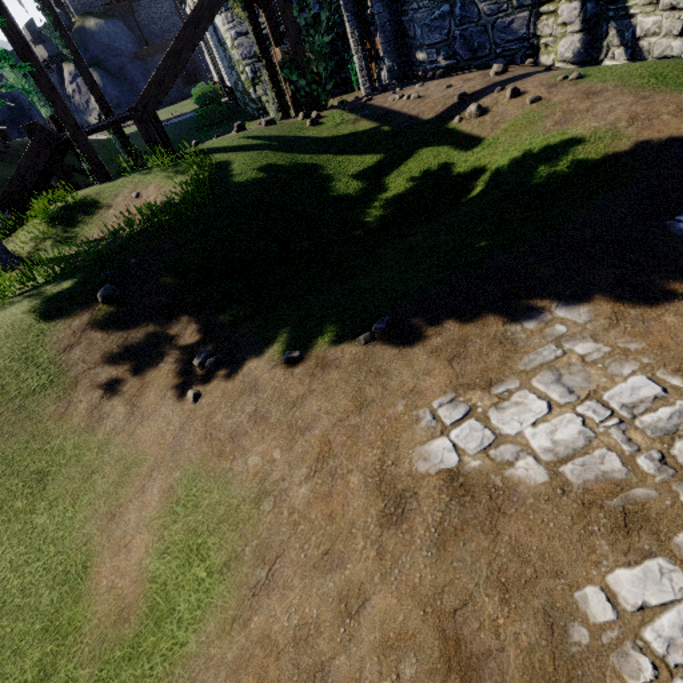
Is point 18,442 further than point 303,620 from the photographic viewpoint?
Yes

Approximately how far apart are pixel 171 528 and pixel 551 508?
2943 mm

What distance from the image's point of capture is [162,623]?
9.83 ft

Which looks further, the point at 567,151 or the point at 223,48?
the point at 223,48

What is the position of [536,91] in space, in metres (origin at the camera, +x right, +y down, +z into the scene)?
(3.41, -4.35, 7.51)

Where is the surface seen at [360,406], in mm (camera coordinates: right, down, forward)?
(174, 575, 3738)

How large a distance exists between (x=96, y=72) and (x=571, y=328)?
6197cm

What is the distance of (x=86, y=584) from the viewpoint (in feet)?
11.4

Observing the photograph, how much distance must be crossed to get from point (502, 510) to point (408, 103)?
376 inches

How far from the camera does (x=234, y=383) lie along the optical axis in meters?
4.73

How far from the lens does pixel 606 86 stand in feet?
22.1

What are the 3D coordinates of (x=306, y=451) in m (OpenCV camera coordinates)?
(-0.29, 0.93, 3.56)

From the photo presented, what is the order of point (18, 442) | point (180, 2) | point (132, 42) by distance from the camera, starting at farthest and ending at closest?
point (132, 42), point (180, 2), point (18, 442)

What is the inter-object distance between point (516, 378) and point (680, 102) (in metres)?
5.24

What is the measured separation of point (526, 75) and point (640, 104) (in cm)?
328

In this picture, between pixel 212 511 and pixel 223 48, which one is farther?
pixel 223 48

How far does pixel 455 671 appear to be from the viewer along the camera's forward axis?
2131 mm

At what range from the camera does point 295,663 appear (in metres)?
2.47

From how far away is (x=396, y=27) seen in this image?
1298cm

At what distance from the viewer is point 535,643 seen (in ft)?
6.87

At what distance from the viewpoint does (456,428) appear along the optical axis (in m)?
3.24

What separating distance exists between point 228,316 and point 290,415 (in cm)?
256

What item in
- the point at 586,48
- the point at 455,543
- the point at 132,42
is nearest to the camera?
the point at 455,543
